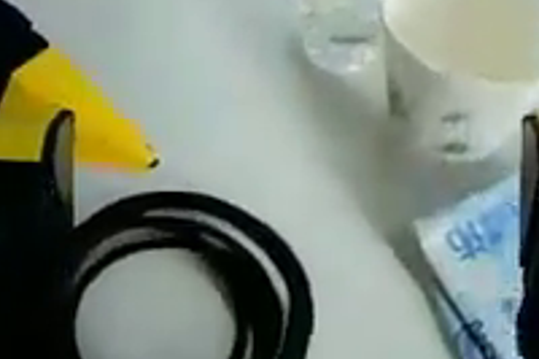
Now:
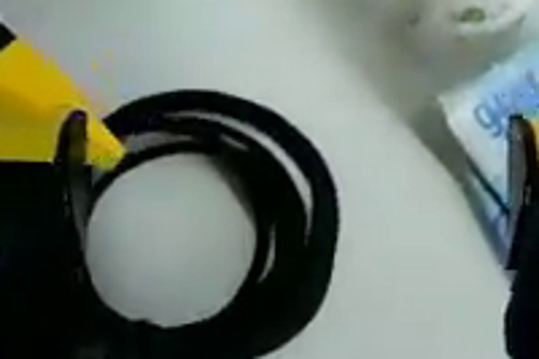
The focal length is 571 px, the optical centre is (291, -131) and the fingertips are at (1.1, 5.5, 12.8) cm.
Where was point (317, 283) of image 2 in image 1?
out of view
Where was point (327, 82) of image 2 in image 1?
[313, 191]
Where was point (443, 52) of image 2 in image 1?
[426, 174]
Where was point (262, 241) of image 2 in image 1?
[241, 337]
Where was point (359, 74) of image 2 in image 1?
[345, 186]
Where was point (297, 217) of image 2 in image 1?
[274, 314]
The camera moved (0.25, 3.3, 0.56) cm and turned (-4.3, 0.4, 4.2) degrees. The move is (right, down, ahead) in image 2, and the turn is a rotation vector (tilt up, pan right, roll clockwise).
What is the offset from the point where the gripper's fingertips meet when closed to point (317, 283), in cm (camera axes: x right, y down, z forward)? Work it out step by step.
In image 1: out of view, so can't triangulate
Depth by eye ≈ 13.8 cm
Right of the camera ≈ 0.8 cm
Down from the camera ≈ 12.4 cm
Offset = (right, down, depth) - fingertips = (0.8, 12.4, 13.8) - (1.1, 5.5, 12.8) = (-0.3, 6.9, 1.0) cm
Between the fingers? no
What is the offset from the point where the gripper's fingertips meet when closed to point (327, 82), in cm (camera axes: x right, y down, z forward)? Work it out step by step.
In image 1: (313, 191)
Lens distortion: too large to triangulate
Depth by eye ≈ 21.3 cm
Right of the camera ≈ 1.4 cm
Down from the camera ≈ 8.4 cm
Offset = (right, down, depth) - fingertips = (1.4, 8.4, 21.3) - (1.1, 5.5, 12.8) = (0.3, 2.9, 8.5) cm
Between the fingers? no
